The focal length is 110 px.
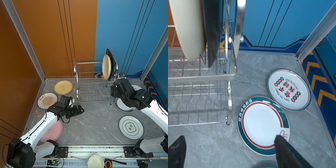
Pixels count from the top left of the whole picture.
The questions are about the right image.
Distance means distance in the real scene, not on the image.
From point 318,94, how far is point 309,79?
8.9 cm

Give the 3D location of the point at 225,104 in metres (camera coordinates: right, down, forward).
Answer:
(-0.115, 0.080, 0.461)

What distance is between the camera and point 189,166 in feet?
1.102

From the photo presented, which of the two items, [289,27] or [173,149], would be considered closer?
[173,149]

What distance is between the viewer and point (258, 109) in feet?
1.576

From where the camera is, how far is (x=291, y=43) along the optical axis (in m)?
0.671

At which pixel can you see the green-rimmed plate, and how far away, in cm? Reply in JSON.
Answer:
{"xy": [260, 124], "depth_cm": 45.9}

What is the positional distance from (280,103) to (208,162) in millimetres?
353

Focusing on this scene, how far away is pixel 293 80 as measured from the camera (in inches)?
23.42

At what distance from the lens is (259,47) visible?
0.659m

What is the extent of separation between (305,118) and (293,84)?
149 mm

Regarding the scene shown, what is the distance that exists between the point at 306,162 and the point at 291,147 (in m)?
0.012

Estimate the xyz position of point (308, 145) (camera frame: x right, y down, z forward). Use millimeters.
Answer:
(203, 217, 477)

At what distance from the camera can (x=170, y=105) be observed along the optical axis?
39.4 centimetres

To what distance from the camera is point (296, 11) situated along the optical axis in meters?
0.512

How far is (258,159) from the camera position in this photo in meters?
0.408

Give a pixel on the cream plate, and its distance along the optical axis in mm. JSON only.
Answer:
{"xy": [187, 22], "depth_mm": 110}

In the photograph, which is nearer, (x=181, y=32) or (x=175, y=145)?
(x=175, y=145)

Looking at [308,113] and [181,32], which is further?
[308,113]
